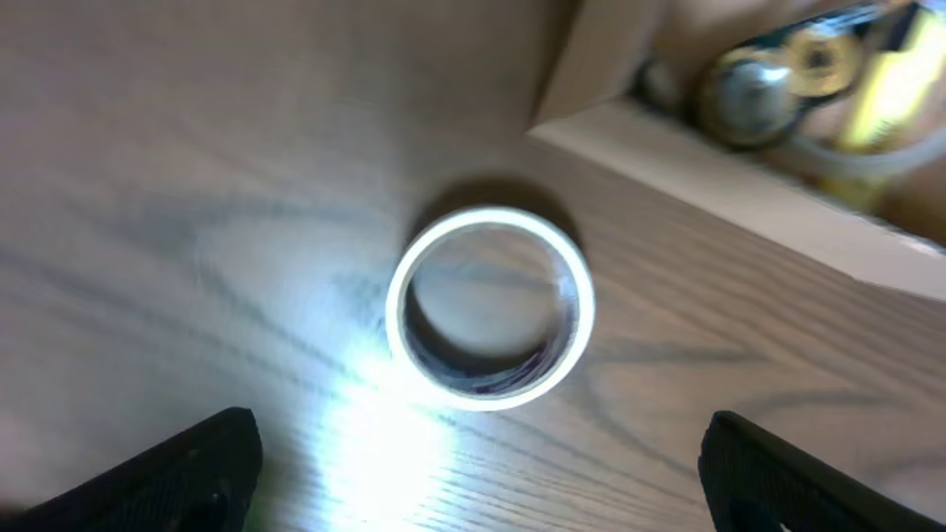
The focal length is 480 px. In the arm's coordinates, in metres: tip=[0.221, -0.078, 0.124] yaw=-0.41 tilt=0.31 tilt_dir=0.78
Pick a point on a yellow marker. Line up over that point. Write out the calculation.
Yellow marker: pixel (905, 68)
Going straight down, the gripper lands at: (441, 289)
Offset right in the picture ≈ 0.204 m
Offset up in the picture ≈ 0.103 m
Picture right, in the arm's axes = (cos(yaw), sin(yaw)) = (cos(-0.41), sin(-0.41)) = (0.917, -0.399)
Picture up, in the arm's axes = (-sin(yaw), cos(yaw)) = (0.399, 0.917)
Move = offset right * picture right + offset up * picture up = 0.204 * (0.917, -0.399) + 0.103 * (0.399, 0.917) = (0.228, 0.013) m
New position = tip + move = (0.221, -0.078) + (0.228, 0.013) = (0.449, -0.065) m
Distance to move = sqrt(0.228^2 + 0.013^2) = 0.228 m
Lined up before moving (within 0.02 m)? 0.228 >= 0.02, so no
